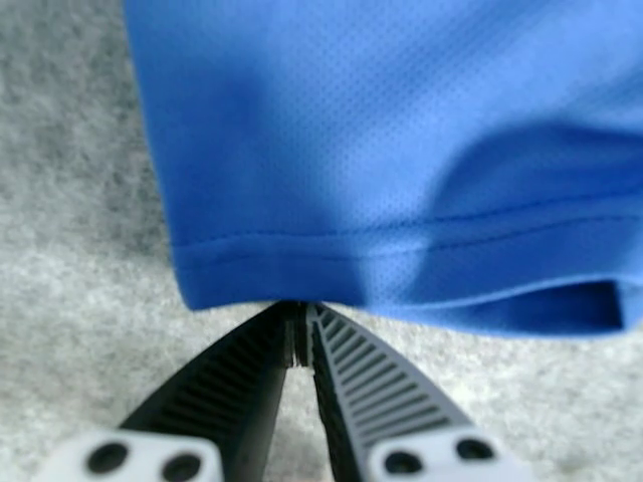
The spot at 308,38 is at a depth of 0.087 m.
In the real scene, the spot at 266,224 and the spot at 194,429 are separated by 0.047 m, point to point.
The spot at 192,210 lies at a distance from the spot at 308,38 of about 0.046 m.
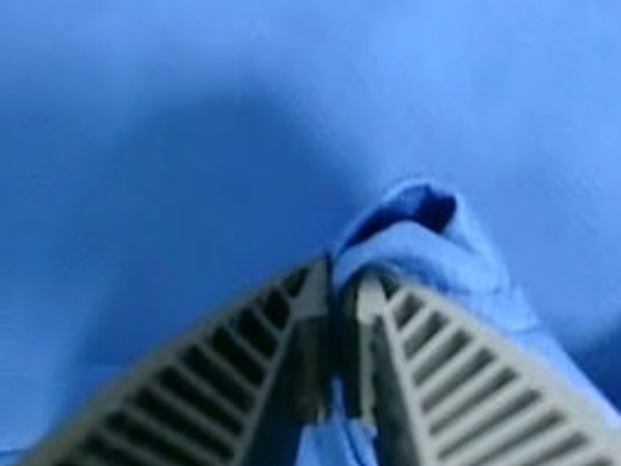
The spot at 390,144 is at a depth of 0.156 m.
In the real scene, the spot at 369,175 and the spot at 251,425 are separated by 0.062 m, point to point.
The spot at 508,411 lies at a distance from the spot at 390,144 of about 0.065 m.
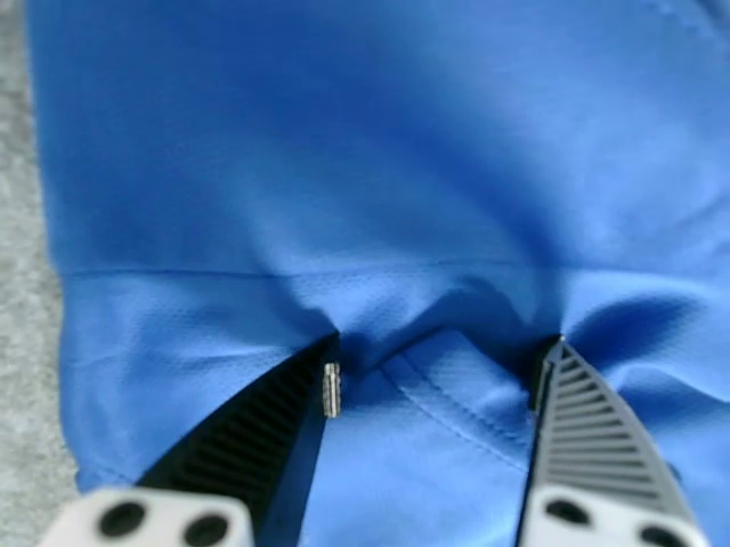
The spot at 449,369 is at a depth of 0.120 m.
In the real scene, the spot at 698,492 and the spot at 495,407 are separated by 0.061 m, point to point.
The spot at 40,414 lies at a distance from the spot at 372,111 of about 0.119 m.
